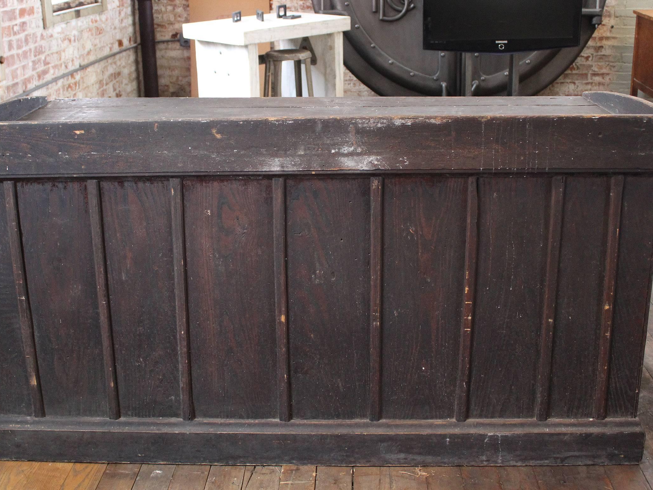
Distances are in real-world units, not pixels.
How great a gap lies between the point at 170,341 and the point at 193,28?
9.98 feet

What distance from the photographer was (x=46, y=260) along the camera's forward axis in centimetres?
188

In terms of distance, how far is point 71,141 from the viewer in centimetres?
178

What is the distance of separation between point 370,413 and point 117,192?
84 centimetres

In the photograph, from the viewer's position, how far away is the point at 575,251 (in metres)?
1.85

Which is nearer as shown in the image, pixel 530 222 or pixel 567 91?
pixel 530 222

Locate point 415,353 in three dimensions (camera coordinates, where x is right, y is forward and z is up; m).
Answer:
(0.22, 1.93, -0.27)

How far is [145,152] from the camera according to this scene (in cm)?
178

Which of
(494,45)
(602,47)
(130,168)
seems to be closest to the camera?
(130,168)

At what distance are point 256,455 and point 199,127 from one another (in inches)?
33.3

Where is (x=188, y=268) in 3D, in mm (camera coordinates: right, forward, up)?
(-339, 1884, -58)

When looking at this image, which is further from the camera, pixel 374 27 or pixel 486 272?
pixel 374 27

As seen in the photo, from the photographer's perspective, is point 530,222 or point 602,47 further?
point 602,47

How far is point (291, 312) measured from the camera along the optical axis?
1.91 m

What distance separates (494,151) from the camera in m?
1.77

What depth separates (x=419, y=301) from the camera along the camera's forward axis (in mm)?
1895

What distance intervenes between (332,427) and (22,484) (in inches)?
30.8

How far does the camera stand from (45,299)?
6.26 ft

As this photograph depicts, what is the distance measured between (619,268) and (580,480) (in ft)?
1.75

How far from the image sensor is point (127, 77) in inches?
258

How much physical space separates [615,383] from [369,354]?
2.04 feet

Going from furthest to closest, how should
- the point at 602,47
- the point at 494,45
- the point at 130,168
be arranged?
the point at 602,47
the point at 494,45
the point at 130,168

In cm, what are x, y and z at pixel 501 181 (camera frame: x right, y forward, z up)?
(41, 181, 15)
